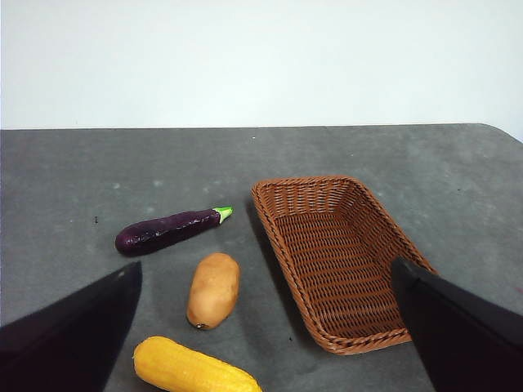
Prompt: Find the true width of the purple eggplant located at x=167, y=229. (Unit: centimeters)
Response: 3.8 cm

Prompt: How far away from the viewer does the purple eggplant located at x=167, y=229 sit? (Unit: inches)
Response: 20.1 in

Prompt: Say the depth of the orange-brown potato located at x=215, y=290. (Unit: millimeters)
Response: 413 mm

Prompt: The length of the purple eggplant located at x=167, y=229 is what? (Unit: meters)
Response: 0.173 m

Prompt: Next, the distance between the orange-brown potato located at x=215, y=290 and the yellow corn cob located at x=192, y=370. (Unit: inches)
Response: 3.4 in

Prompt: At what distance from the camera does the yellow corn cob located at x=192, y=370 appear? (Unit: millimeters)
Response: 352 mm

